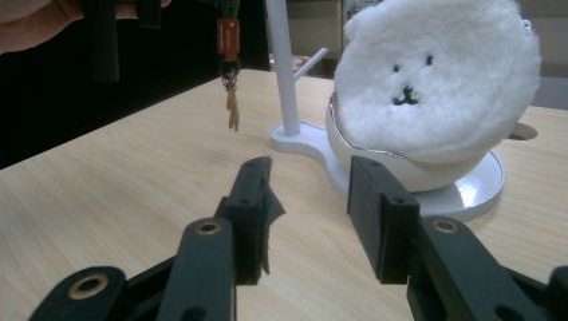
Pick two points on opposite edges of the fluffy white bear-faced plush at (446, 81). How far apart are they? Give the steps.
True size ≈ 14.0 cm
Edges: (335, 81), (537, 81)
Size in pixels = 537 - 335 = 202 px
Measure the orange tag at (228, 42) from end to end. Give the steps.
True size ≈ 3.9 cm
Edges: (228, 19), (228, 60)
Size in pixels = 60 - 19 = 41 px
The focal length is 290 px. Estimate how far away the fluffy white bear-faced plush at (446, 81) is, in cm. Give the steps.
Depth = focal length · true size / size in pixels = 290 · 14.0 / 202 = 20.1 cm
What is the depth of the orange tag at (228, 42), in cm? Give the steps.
Depth = focal length · true size / size in pixels = 290 · 3.9 / 41 = 27.6 cm
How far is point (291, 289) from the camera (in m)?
0.208
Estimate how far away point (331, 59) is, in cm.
173.5
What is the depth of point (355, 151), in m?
0.227
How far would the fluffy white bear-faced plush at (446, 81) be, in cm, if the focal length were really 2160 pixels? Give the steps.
Depth = focal length · true size / size in pixels = 2160 · 14.0 / 202 = 149.7 cm
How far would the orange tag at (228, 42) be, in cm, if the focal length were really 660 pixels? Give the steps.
Depth = focal length · true size / size in pixels = 660 · 3.9 / 41 = 62.8 cm
